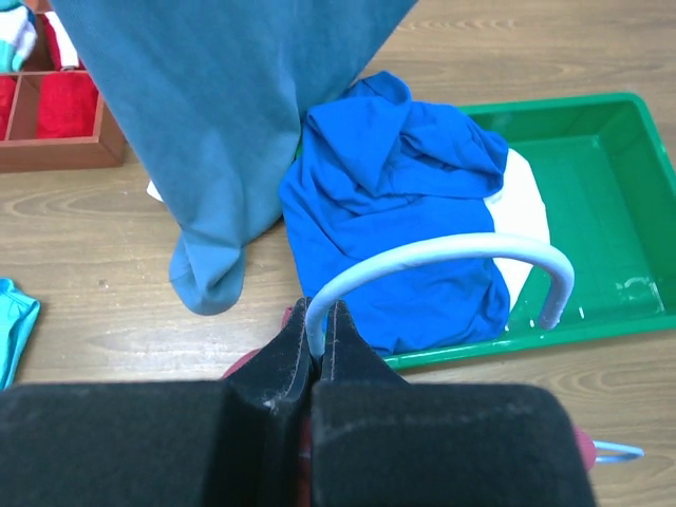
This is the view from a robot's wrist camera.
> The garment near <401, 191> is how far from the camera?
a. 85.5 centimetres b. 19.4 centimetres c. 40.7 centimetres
c.
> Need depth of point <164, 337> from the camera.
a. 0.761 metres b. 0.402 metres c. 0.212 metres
b.
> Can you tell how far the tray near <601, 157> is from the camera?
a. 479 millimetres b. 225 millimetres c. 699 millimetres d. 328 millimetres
a.
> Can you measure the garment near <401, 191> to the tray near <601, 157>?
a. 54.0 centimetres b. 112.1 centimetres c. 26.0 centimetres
c.
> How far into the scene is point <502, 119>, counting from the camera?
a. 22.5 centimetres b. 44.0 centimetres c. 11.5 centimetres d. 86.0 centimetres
b.
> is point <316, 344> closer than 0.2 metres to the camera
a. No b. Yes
b.
